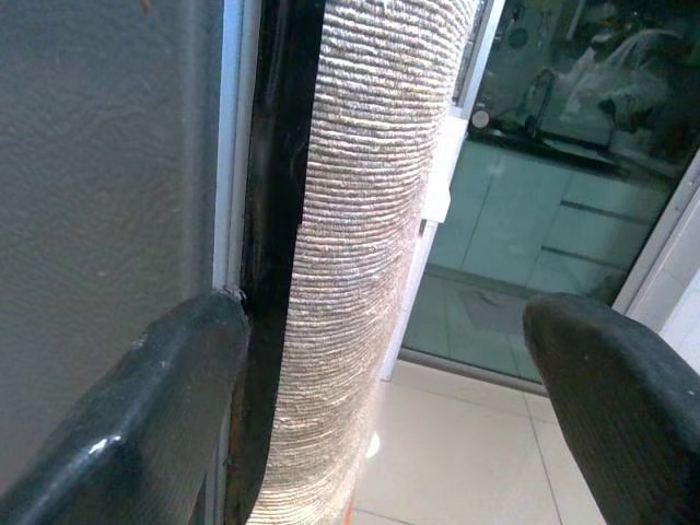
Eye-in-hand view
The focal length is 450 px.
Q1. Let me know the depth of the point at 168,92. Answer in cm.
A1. 8.5 centimetres

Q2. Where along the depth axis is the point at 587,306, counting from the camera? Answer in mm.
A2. 83 millimetres

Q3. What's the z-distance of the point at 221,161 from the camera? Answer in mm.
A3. 87 millimetres

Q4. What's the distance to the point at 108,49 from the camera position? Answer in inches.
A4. 3.3 inches

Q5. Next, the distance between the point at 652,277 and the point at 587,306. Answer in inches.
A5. 44.6 inches

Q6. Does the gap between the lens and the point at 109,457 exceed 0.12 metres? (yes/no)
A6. no

